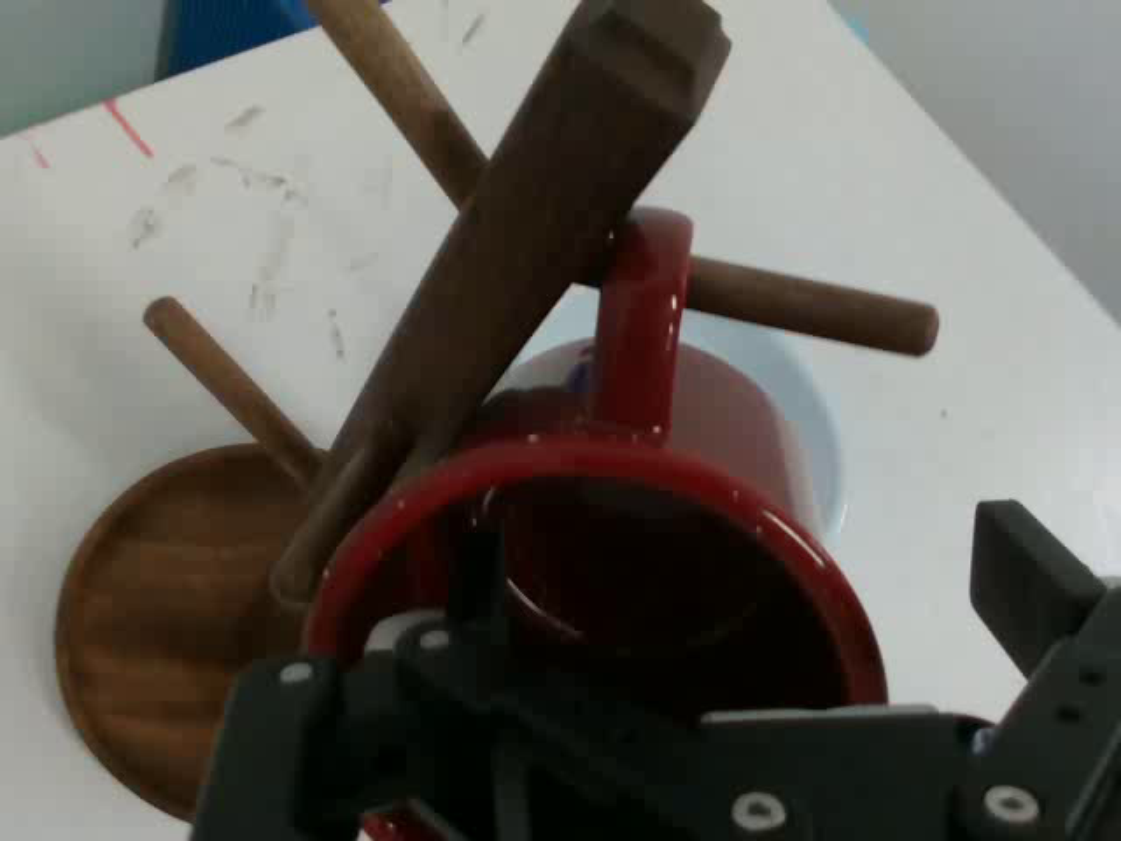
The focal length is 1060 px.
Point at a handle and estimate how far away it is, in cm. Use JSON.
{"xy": [643, 289], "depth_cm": 17.8}
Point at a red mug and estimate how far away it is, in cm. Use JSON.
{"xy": [636, 472], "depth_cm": 16.3}
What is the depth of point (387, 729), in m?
0.125
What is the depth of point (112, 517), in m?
0.408
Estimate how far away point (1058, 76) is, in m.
0.823
